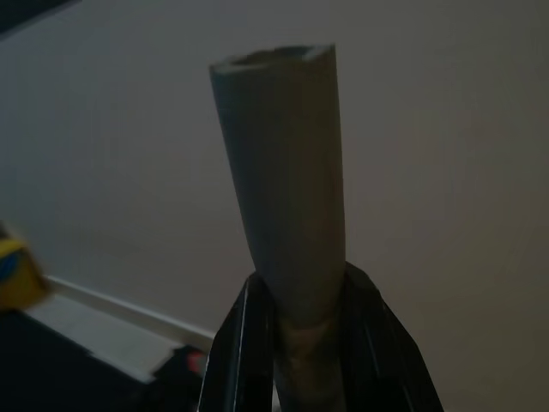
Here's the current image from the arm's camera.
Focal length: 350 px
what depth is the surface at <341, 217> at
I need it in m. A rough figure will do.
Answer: Roughly 0.08 m.
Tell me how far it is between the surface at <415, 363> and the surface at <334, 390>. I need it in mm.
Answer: Just about 33 mm.
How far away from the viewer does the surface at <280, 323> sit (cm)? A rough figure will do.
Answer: The depth is 8 cm.
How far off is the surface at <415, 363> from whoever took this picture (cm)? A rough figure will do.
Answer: The surface at <415, 363> sits about 7 cm away.
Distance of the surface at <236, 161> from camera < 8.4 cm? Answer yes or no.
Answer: Yes.
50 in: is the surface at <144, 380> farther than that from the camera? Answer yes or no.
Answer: No.
